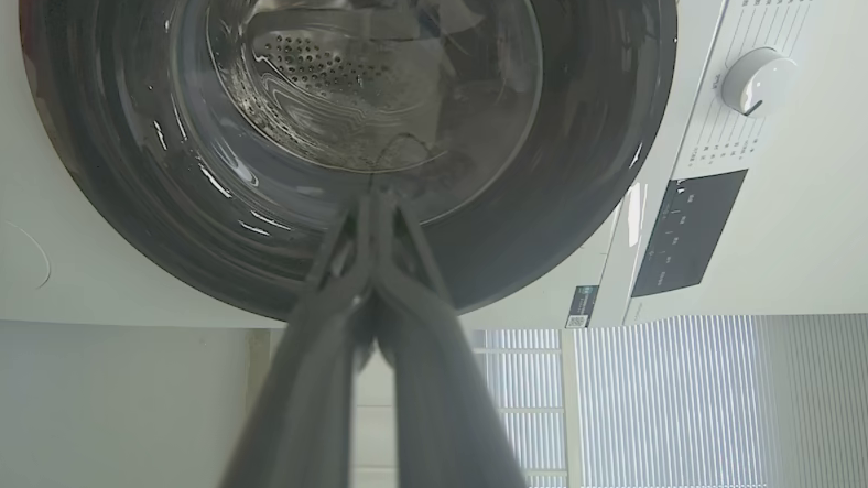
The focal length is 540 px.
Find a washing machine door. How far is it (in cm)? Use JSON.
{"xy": [115, 150], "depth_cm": 45.4}
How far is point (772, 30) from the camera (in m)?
0.437
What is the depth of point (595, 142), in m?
0.440
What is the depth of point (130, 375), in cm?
102.0
